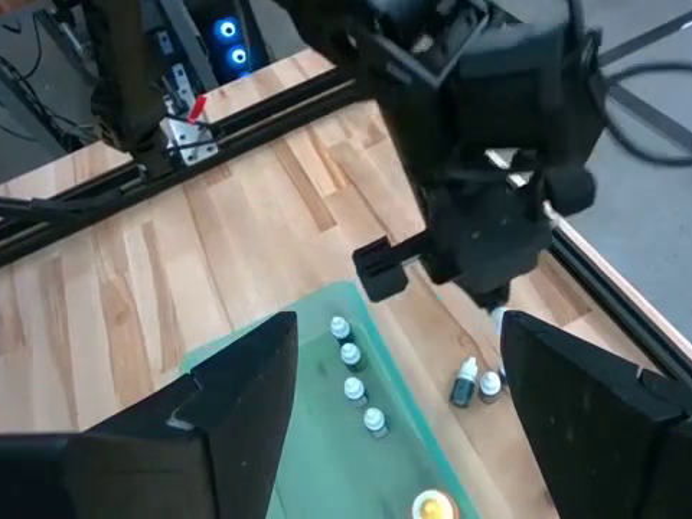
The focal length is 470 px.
The way the translucent green tray at [353, 476] must go, vertically in the frame, to land at the bottle at [464, 382] is up.
The correct sideways move for the gripper to avoid the cap at [353, 384] is to the right.
The vertical direction in the picture that takes the cap at [353, 384] to the translucent green tray at [353, 476] is down.
The side of the image the bottle at [464, 382] must move toward to reach the translucent green tray at [353, 476] is the left.
